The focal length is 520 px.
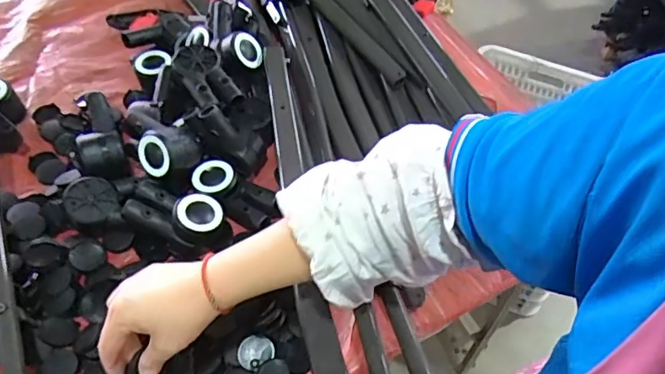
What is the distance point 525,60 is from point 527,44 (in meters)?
0.74

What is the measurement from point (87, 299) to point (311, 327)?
251 mm

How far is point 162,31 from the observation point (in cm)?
80.9

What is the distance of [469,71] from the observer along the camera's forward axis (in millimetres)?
808

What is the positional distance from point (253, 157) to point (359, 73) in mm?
203

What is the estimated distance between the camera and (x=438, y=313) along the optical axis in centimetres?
58.5

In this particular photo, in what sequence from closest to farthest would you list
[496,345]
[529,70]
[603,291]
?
1. [603,291]
2. [496,345]
3. [529,70]

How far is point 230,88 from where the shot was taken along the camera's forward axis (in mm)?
687

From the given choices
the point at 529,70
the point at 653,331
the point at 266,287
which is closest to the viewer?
the point at 653,331

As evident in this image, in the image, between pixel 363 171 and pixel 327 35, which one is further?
pixel 327 35

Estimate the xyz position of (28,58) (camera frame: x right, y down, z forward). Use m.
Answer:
(-0.457, -0.193, 0.864)

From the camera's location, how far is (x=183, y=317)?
0.45m

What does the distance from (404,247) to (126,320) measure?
234mm

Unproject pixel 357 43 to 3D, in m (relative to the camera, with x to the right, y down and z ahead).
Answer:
(0.039, -0.212, 0.785)

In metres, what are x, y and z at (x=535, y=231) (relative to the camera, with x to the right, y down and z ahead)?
(0.112, 0.024, 0.277)

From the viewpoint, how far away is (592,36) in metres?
2.16

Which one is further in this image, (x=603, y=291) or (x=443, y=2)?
(x=443, y=2)

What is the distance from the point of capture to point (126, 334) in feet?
1.48

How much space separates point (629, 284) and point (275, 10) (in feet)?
2.42

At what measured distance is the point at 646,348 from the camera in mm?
185

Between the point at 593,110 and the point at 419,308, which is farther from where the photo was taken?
the point at 419,308

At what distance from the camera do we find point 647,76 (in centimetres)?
22.9

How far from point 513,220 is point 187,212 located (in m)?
0.41
